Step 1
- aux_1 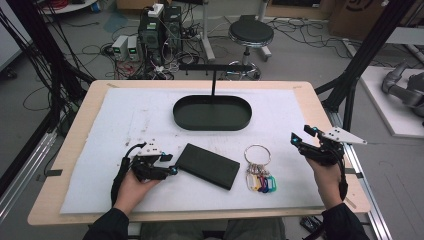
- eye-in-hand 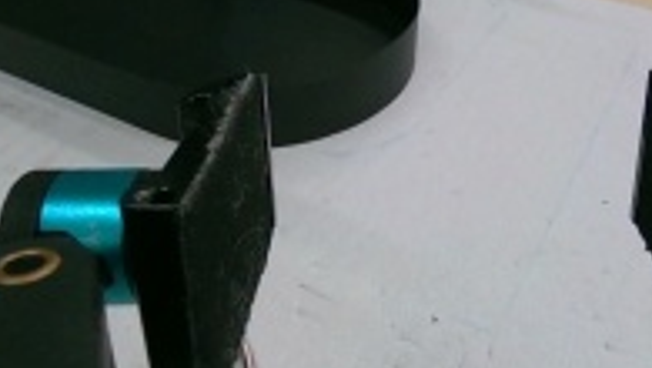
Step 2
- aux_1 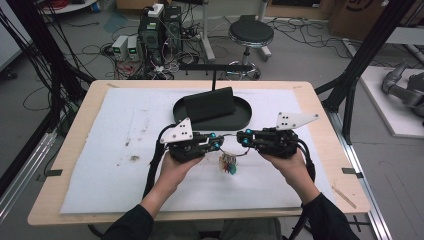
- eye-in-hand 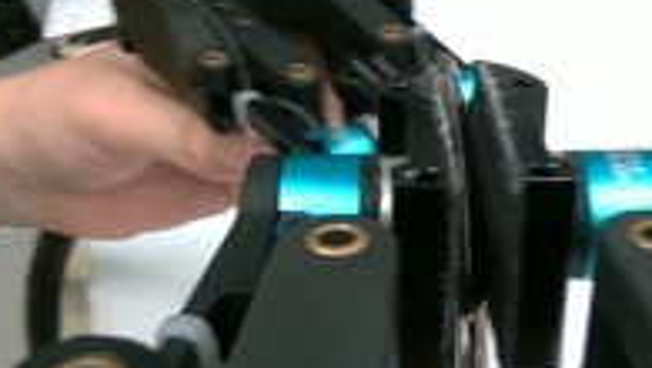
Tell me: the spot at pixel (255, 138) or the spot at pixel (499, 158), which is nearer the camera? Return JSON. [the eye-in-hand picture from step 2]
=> {"value": "spot at pixel (499, 158)"}
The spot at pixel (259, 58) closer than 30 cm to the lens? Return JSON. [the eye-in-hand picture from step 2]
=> {"value": true}
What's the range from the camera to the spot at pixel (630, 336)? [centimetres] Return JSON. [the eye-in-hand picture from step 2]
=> {"value_cm": 6.6}
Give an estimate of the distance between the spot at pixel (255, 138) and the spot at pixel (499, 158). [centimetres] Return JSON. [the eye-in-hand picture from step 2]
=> {"value_cm": 11.7}
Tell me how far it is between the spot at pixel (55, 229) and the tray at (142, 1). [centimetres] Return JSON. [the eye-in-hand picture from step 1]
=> {"value_cm": 34.1}
